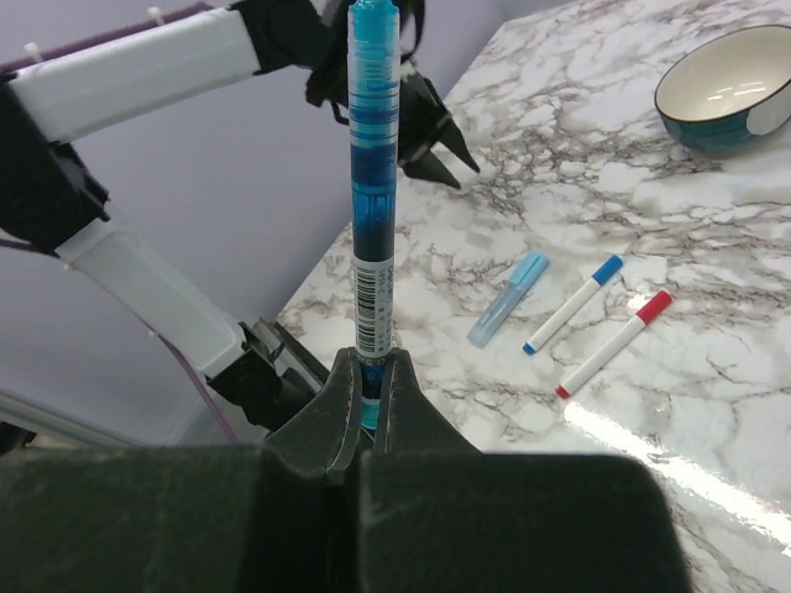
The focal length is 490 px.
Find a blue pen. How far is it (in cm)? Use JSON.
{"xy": [534, 264], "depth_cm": 50.3}
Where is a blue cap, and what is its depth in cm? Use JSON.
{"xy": [613, 264], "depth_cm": 44.9}
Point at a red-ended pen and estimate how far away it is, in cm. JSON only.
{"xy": [663, 299], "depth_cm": 39.8}
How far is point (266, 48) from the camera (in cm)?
41.0
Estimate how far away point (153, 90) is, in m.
0.39
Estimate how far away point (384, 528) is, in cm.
3.2
